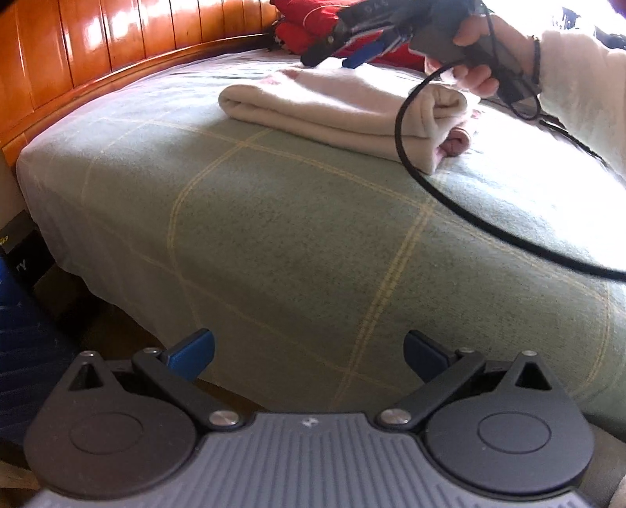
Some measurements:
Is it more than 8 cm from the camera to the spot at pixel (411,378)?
yes
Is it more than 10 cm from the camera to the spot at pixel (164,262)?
yes
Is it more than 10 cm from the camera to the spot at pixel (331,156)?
yes
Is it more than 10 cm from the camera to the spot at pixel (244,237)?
yes
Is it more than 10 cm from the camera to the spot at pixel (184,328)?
yes
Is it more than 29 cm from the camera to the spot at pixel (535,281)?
no
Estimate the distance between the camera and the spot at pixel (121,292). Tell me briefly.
About 32.5 cm.
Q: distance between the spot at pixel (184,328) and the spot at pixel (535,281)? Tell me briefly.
It's about 30.2 cm.
